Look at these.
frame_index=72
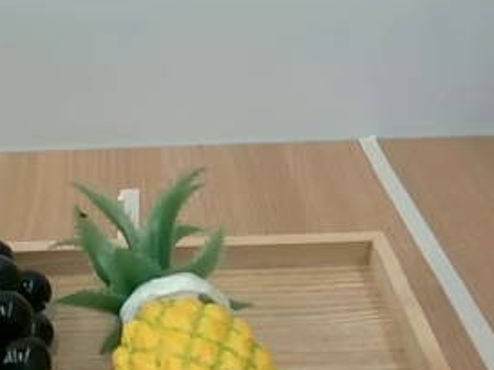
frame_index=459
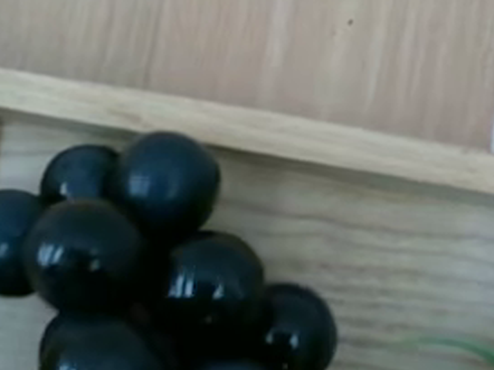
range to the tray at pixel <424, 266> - 15 cm
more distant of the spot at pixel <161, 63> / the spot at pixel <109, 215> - the spot at pixel <161, 63>
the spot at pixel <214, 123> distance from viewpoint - 14 cm
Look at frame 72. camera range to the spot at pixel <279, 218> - 41 cm
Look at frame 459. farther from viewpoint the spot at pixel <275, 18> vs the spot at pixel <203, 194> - the spot at pixel <275, 18>
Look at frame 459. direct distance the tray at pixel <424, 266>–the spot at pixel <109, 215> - 7 cm
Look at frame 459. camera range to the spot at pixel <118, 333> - 10 cm
